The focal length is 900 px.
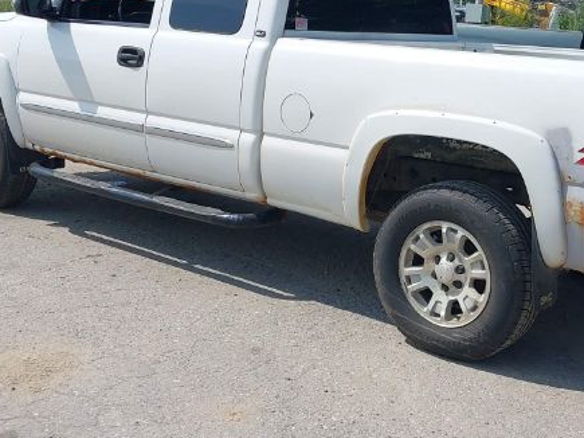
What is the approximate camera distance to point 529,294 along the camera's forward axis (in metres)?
3.85

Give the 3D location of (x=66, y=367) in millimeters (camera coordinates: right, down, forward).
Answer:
(-975, 641, 4109)

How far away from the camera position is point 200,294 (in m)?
5.04

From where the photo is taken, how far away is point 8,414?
3696 millimetres

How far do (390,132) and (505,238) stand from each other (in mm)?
729

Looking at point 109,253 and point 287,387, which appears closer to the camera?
point 287,387

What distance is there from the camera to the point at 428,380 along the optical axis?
4000 millimetres

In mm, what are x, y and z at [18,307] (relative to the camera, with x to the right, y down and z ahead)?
(-1386, 441, 4806)

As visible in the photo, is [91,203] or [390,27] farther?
[91,203]

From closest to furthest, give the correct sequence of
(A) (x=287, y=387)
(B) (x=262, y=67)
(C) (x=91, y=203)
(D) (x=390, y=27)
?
1. (A) (x=287, y=387)
2. (B) (x=262, y=67)
3. (D) (x=390, y=27)
4. (C) (x=91, y=203)

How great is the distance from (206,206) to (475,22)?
4494mm

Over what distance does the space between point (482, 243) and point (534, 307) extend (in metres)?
0.36

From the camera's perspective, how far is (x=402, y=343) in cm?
442

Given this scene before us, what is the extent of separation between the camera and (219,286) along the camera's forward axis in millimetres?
5169

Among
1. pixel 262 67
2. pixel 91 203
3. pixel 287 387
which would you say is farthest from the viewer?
pixel 91 203

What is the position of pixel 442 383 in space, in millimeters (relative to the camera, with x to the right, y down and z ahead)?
(662, 721, 3971)

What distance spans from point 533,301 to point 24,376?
2196mm

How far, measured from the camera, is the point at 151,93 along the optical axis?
205 inches

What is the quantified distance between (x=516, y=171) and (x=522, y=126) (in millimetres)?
443

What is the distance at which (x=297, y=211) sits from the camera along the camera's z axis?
4.74 m

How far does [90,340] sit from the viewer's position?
4395mm

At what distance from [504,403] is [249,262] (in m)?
2.21

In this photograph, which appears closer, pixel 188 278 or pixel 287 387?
pixel 287 387
